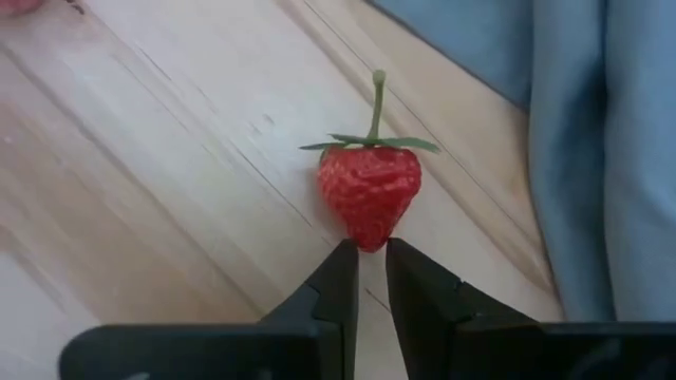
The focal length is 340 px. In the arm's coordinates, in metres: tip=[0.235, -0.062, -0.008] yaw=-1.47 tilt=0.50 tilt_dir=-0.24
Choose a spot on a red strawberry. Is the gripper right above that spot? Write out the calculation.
Red strawberry: pixel (369, 190)
Spot straight below the gripper: (372, 251)
Error right in the image ≈ -0.004 m
Error up in the image ≈ 0.019 m
Image right, in the arm's axes = (cos(yaw), sin(yaw)) = (cos(-1.47), sin(-1.47)) = (0.101, -0.995)
Image up, in the arm's axes = (-sin(yaw), cos(yaw)) = (0.995, 0.101)
Move = error right · image right + error up · image up = -0.004 · (0.101, -0.995) + 0.019 · (0.995, 0.101) = (0.019, 0.006) m
Target = tip + move = (0.235, -0.062) + (0.019, 0.006) = (0.254, -0.056) m
Length of the move = √(0.019² + 0.006²) = 0.01992 m
Lined up (within 0.02 m)? 0.01992 < 0.02, so yes
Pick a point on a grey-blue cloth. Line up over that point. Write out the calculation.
Grey-blue cloth: pixel (602, 148)
Spot straight below the gripper: (372, 251)
Error right in the image ≈ 0.086 m
Error up in the image ≈ 0.038 m
Image right, in the arm's axes = (cos(yaw), sin(yaw)) = (cos(-1.47), sin(-1.47)) = (0.101, -0.995)
Image up, in the arm's axes = (-sin(yaw), cos(yaw)) = (0.995, 0.101)
Move = error right · image right + error up · image up = 0.086 · (0.101, -0.995) + 0.038 · (0.995, 0.101) = (0.046, -0.082) m
Target = tip + move = (0.235, -0.062) + (0.046, -0.082) = (0.281, -0.144) m
Length of the move = √(0.046² + (-0.082)²) = 0.094 m
Lined up before moving (within 0.02 m)? 0.094 ≥ 0.02, so no
